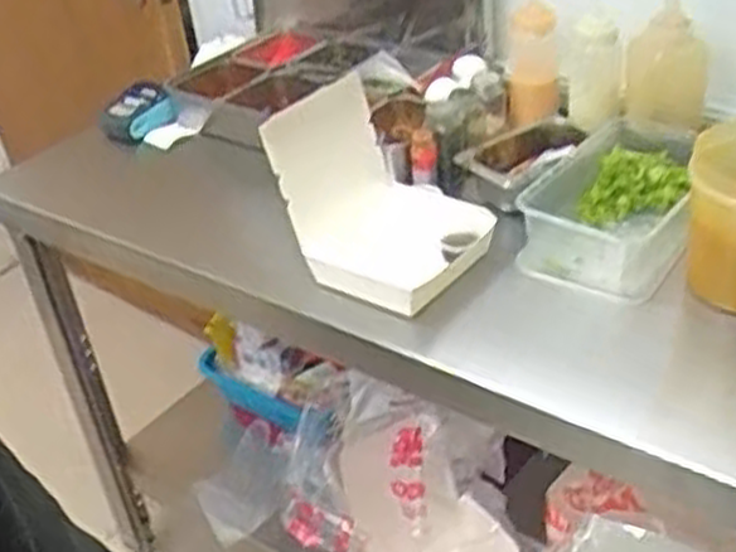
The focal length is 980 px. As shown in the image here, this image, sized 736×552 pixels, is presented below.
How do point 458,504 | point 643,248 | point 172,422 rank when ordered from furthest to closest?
1. point 172,422
2. point 458,504
3. point 643,248

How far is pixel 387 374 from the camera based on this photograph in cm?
101.0

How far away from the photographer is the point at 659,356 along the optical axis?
1.022 m

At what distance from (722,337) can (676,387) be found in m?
0.120

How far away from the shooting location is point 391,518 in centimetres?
122.0

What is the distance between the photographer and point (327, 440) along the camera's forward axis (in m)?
1.365

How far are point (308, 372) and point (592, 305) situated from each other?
0.601 m

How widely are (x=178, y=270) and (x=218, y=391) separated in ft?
1.766

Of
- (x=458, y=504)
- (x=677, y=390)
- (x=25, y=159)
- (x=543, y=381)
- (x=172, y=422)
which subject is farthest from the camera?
(x=25, y=159)

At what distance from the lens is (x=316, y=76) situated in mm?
1407

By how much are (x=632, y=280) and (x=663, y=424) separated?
22.9 centimetres

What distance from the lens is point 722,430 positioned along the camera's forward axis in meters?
1.086

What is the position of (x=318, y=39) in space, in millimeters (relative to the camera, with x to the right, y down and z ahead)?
(-76, -361, 1507)

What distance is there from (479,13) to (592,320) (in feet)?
1.555

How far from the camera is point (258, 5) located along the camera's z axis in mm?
1572

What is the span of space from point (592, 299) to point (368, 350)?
23.8 centimetres

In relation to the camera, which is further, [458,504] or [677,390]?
[458,504]

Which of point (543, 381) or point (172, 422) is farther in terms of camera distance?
point (172, 422)

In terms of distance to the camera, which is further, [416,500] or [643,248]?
[416,500]

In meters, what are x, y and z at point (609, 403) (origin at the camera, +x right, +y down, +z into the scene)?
(0.284, 0.150, 1.145)

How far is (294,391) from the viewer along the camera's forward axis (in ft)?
5.019

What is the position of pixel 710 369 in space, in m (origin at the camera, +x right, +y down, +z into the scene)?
(0.356, 0.098, 1.008)

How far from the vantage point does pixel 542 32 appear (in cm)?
111.6
